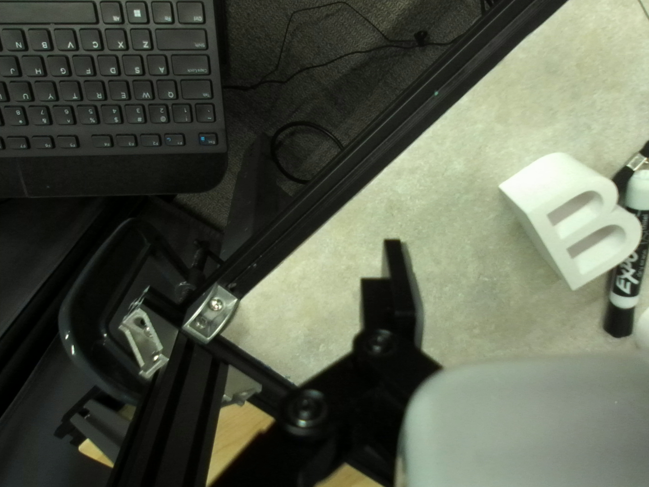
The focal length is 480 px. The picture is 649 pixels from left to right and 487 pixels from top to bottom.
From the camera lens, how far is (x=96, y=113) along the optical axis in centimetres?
41.0

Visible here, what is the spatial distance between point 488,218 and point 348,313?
0.358 ft

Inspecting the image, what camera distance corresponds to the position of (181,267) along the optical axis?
0.444 metres

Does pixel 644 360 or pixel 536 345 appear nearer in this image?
pixel 644 360

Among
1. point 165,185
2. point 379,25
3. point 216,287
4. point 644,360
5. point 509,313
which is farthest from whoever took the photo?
point 379,25

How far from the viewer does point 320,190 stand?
0.288 m

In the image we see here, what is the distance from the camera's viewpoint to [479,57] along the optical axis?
254 millimetres

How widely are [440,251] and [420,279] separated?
2.3 centimetres

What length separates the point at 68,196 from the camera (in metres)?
0.456

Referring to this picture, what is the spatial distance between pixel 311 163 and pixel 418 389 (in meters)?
1.093

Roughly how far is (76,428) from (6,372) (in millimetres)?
377

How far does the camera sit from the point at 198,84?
1.318 feet

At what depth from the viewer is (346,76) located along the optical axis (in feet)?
3.501

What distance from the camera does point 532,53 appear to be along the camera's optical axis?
0.828 ft

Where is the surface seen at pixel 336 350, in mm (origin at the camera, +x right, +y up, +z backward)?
(9, -75, -339)

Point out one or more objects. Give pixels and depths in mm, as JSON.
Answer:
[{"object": "keyboard", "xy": [83, 174], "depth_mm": 440}, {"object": "white letter block", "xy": [548, 194], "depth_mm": 253}, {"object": "worktop", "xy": [463, 163], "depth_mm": 279}, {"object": "corner bracket", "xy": [212, 312], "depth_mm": 310}, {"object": "dry-erase marker", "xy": [646, 222], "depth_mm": 285}]

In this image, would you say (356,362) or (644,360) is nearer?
(644,360)

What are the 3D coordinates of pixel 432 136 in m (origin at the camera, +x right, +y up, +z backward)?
(0.061, 0.060, -0.270)
